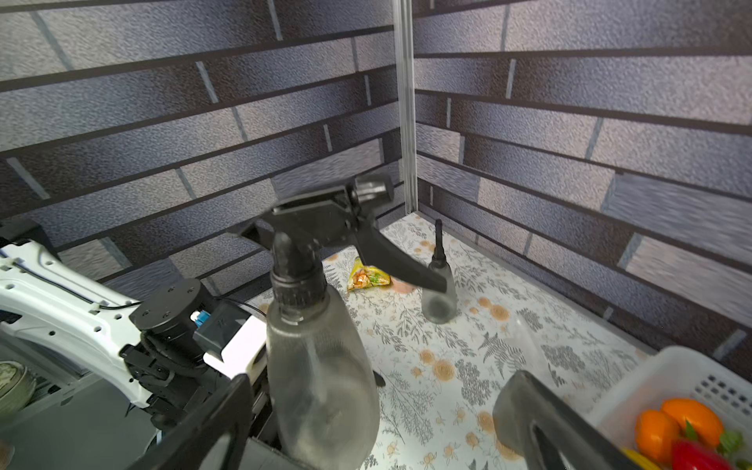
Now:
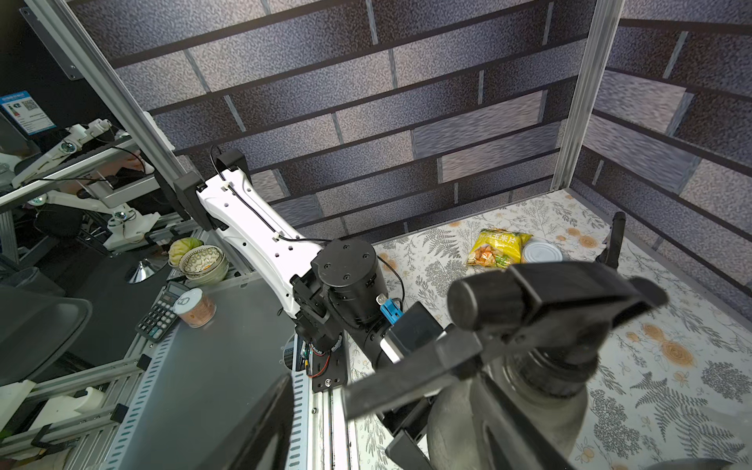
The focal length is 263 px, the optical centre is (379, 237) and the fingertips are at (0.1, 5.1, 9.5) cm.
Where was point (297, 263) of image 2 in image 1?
[130, 331]
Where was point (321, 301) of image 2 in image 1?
[162, 363]
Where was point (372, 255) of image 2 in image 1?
[199, 288]
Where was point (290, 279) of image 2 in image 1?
[120, 351]
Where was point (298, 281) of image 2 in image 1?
[132, 351]
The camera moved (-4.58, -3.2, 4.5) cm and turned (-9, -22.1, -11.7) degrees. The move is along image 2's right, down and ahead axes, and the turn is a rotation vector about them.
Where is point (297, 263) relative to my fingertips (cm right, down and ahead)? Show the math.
Same point in image 1: (130, 331)
Lens distortion: small, but non-square pixels can throw off triangulation
Estimated depth ~ 32.8 cm
Right of the camera ~ -10.2 cm
Down from the camera ~ 3.0 cm
Offset = (right, down, depth) - fingertips = (-10.2, 3.0, 32.8) - (0.1, 5.1, 9.5) = (-10.3, -2.1, 23.3) cm
If I closed now, would that point be between the fingertips? no
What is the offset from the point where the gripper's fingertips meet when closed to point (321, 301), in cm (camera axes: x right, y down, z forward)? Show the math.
Same point in image 1: (162, 363)
Lens distortion: small, but non-square pixels can throw off triangulation
Estimated depth ~ 31.0 cm
Right of the camera ~ -6.9 cm
Down from the camera ~ 7.1 cm
Offset = (right, down, depth) - fingertips = (-6.9, 7.1, 31.0) - (0.1, 5.1, 9.5) = (-7.0, 2.0, 21.5) cm
If I closed now, would that point be between the fingertips? no
